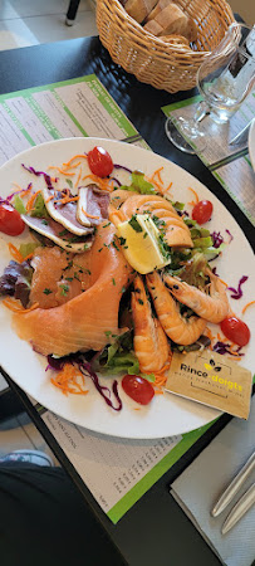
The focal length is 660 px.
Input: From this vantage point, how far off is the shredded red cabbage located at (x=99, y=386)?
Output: The camera sees the shredded red cabbage located at (x=99, y=386) at a depth of 649 mm.
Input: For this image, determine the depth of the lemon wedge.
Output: The z-distance from the camera to the lemon wedge is 672 mm.
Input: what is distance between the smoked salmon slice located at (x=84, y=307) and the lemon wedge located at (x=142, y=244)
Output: A string stretched from the smoked salmon slice located at (x=84, y=307) to the lemon wedge located at (x=142, y=244) would measure 87 mm.
